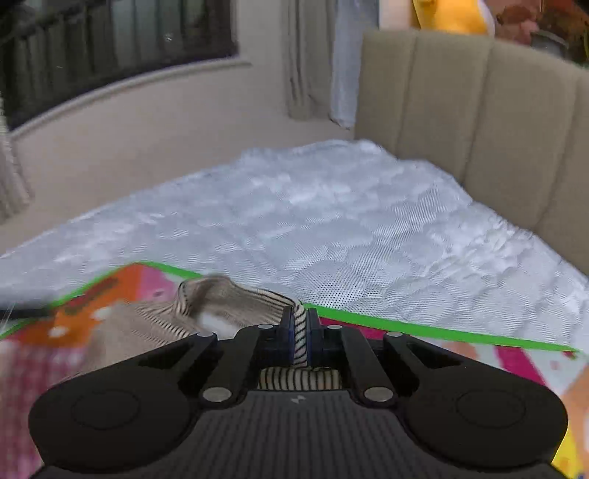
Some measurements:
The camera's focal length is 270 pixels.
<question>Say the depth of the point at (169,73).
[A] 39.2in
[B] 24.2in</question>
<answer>A</answer>
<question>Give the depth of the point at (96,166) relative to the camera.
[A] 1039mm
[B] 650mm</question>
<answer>A</answer>
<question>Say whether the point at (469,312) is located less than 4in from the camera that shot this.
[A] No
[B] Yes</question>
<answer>A</answer>
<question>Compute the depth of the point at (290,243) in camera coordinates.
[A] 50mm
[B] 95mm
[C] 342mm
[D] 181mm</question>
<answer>C</answer>
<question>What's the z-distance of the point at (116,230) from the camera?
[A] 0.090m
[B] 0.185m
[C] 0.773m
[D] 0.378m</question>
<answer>D</answer>
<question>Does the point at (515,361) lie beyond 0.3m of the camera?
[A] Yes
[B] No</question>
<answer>B</answer>
